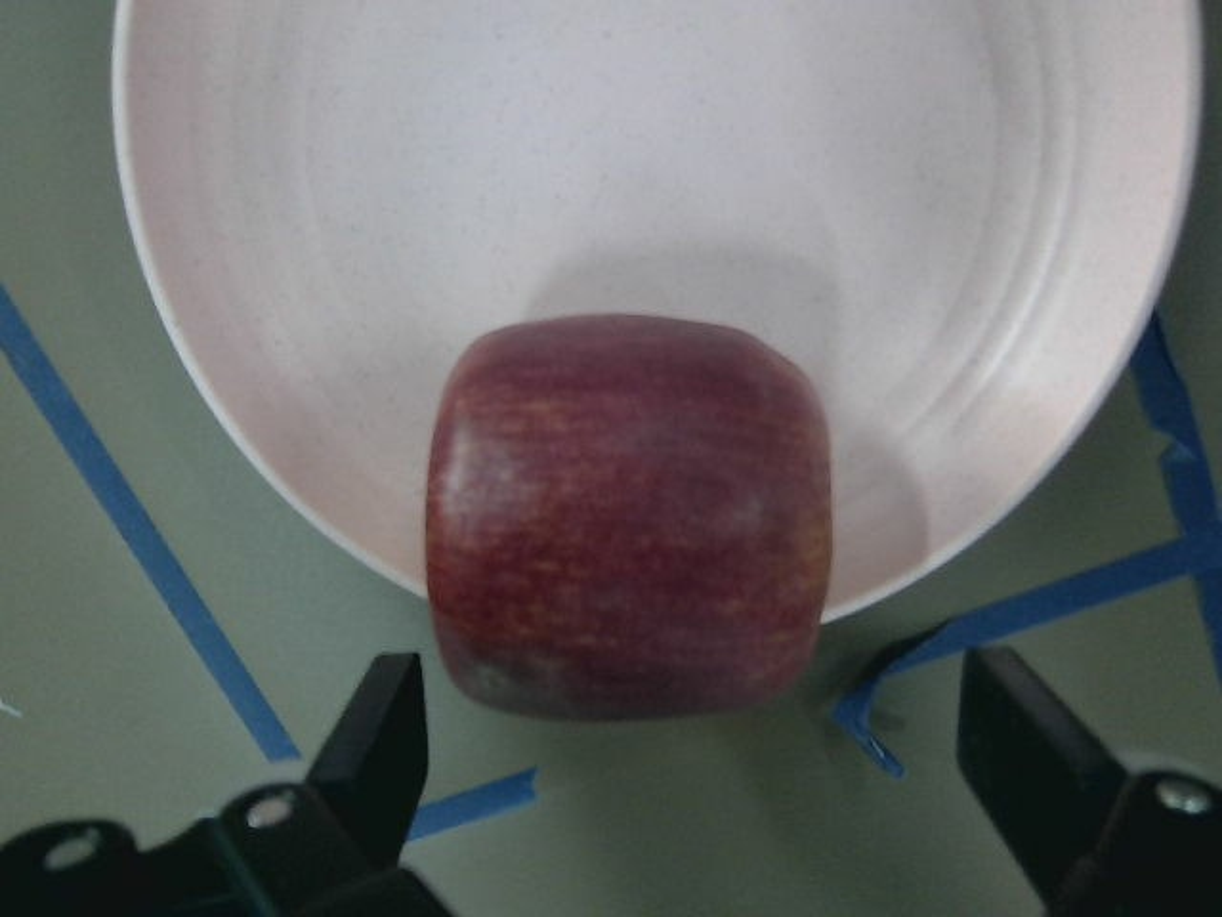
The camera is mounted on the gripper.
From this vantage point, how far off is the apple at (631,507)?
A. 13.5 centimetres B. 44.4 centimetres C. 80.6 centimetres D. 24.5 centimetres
A.
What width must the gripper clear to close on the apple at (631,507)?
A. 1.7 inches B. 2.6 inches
B.
